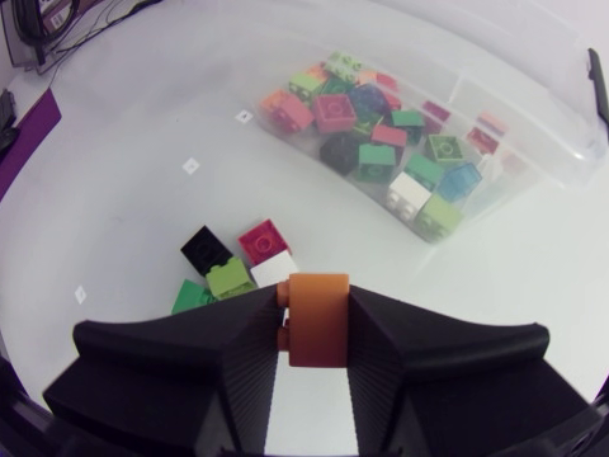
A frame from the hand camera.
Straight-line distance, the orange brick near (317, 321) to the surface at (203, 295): 0.151 m.
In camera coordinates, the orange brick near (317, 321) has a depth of 0.086 m.
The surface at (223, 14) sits 0.435 m from the camera.
